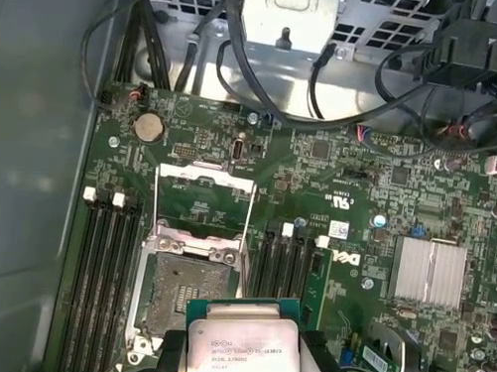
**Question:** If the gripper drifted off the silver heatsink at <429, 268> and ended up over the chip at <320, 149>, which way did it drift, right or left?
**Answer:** left

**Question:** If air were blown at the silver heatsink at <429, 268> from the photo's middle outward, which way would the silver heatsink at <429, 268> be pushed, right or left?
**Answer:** right

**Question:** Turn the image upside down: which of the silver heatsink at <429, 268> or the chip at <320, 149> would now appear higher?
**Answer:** the silver heatsink

